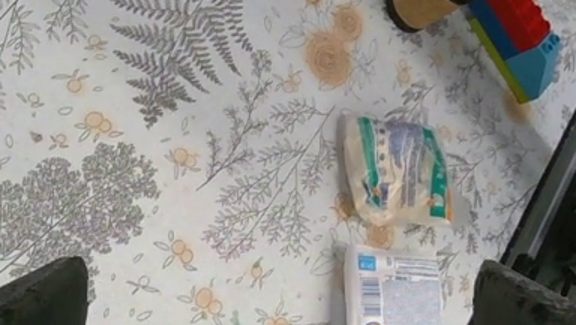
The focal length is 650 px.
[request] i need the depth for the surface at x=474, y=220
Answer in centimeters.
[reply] 56.1 cm.
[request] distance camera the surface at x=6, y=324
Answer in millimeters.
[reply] 107 mm.
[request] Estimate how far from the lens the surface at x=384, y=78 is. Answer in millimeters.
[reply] 540 mm.
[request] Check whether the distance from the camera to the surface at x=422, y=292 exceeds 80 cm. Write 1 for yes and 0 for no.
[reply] 0
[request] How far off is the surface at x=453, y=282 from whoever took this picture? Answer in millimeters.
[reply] 533 mm.
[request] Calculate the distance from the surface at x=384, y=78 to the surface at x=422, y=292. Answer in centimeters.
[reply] 17.8 cm.
